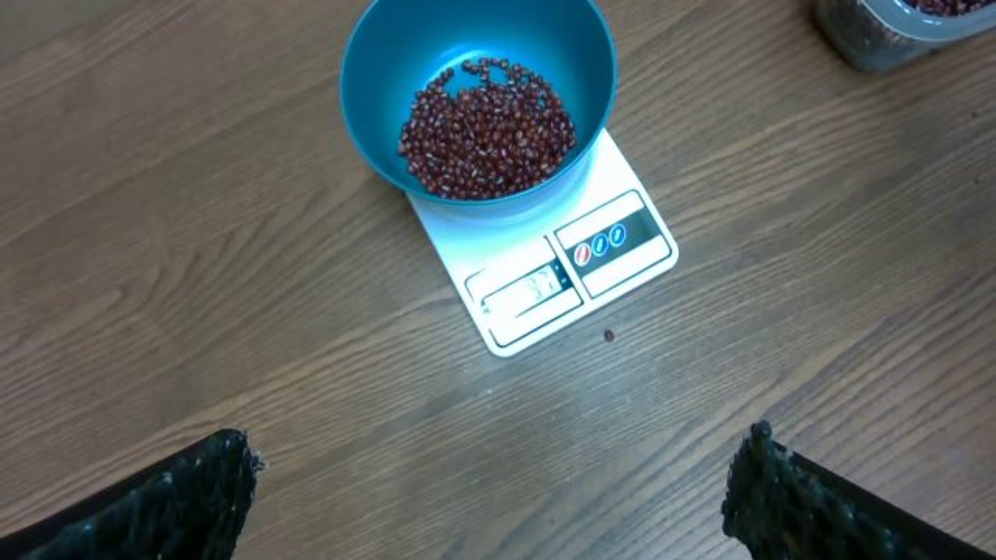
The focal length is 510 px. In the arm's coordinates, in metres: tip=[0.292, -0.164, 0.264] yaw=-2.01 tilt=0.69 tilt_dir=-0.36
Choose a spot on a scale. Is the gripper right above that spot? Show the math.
Scale: at (514, 234)
Where the gripper would land: (522, 417)
Offset right in the picture ≈ -0.005 m
Offset up in the picture ≈ 0.128 m
Picture right, in the arm's axes = (cos(yaw), sin(yaw)) = (cos(-2.01), sin(-2.01)) = (-0.425, -0.905)
Picture up, in the arm's axes = (-sin(yaw), cos(yaw)) = (0.905, -0.425)
Move = offset right · picture right + offset up · picture up = -0.005 · (-0.425, -0.905) + 0.128 · (0.905, -0.425) = (0.118, -0.050) m
New position = tip + move = (0.292, -0.164) + (0.118, -0.050) = (0.410, -0.214) m
Length of the move = √(0.118² + (-0.050)²) = 0.128 m
Lined up (within 0.02 m)? 0.128 ≥ 0.02, so no
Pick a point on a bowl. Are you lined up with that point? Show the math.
Bowl: at (382, 70)
Where the gripper would land: (522, 417)
Offset right in the picture ≈ -0.093 m
Offset up in the picture ≈ 0.229 m
Picture right, in the arm's axes = (cos(yaw), sin(yaw)) = (cos(-2.01), sin(-2.01)) = (-0.425, -0.905)
Picture up, in the arm's axes = (-sin(yaw), cos(yaw)) = (0.905, -0.425)
Move = offset right · picture right + offset up · picture up = -0.093 · (-0.425, -0.905) + 0.229 · (0.905, -0.425) = (0.247, -0.013) m
New position = tip + move = (0.292, -0.164) + (0.247, -0.013) = (0.539, -0.177) m
Length of the move = √(0.247² + (-0.013)²) = 0.247 m
Lined up (within 0.02 m)? 0.247 ≥ 0.02, so no
